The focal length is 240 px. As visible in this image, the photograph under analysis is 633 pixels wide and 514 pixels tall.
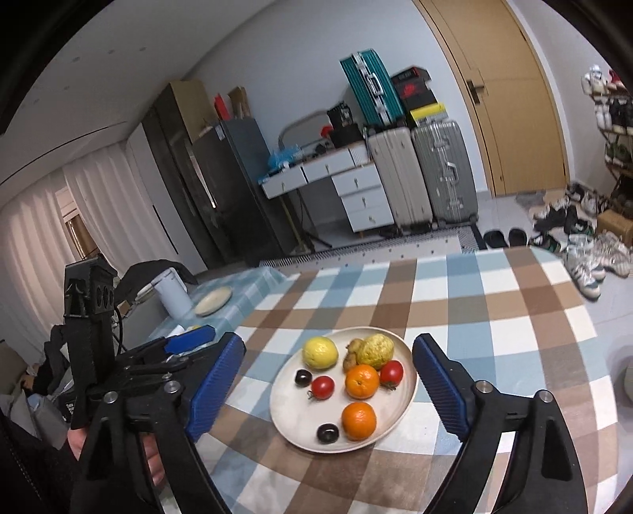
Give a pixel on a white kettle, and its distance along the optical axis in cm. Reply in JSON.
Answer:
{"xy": [171, 296], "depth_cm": 102.4}

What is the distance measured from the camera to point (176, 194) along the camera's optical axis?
8.183ft

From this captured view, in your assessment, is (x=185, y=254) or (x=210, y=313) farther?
(x=185, y=254)

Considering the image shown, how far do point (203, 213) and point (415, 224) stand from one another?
227.4cm

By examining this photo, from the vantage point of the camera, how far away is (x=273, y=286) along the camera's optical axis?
3.740 feet

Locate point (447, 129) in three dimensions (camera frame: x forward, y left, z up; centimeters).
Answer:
(125.7, -79.0, 95.2)

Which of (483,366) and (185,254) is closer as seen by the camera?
(483,366)

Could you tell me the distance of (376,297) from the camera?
1.515 ft

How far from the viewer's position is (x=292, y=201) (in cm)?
239.8

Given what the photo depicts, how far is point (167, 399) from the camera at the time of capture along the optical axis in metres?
0.063

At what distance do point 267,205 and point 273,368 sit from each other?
200.0 cm

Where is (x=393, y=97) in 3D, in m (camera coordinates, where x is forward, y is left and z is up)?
(1.327, -0.457, 1.236)

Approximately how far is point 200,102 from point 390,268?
2973 millimetres

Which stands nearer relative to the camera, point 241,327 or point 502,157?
point 241,327

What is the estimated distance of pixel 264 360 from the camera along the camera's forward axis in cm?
42.1

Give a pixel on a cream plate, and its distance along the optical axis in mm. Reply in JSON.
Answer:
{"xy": [301, 438], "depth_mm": 239}

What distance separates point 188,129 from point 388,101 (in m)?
2.024

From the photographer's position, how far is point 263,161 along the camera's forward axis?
86.14 inches

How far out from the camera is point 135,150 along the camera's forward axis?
228.0cm
